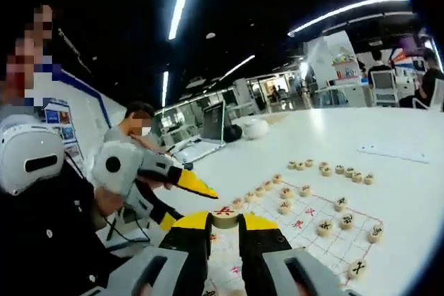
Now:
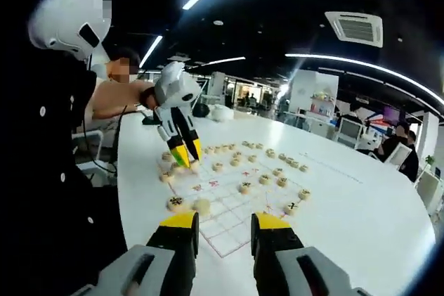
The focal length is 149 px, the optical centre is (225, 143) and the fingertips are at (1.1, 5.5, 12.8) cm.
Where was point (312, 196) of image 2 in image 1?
[386, 232]
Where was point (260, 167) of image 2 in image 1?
[317, 204]
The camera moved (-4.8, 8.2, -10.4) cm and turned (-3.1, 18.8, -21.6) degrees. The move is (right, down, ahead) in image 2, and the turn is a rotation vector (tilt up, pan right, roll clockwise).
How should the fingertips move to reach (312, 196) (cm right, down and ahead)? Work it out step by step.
In image 1: (386, 232)
Lens distortion: too large to triangulate
Depth ~ 26.5 cm
Right of the camera ~ 18.9 cm
Down from the camera ~ 11.4 cm
Offset = (right, down, depth) - fingertips = (18.9, 11.4, 26.5) - (1.1, 5.5, 12.8) = (17.8, 5.9, 13.7) cm
If I closed now, would that point be between the fingertips? no
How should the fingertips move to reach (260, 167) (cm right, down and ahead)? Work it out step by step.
In image 1: (317, 204)
Lens distortion: too large to triangulate
Depth ~ 37.7 cm
Right of the camera ~ 9.1 cm
Down from the camera ~ 6.2 cm
Offset = (right, down, depth) - fingertips = (9.1, 6.2, 37.7) - (1.1, 5.5, 12.8) = (8.0, 0.7, 24.9) cm
If I closed now, would that point be between the fingertips? no
